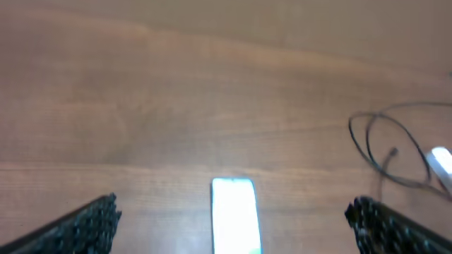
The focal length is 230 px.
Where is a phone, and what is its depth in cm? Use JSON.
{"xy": [236, 232], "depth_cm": 36.0}
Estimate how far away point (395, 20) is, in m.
0.62
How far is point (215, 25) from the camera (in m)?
0.59
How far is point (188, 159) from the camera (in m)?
0.41
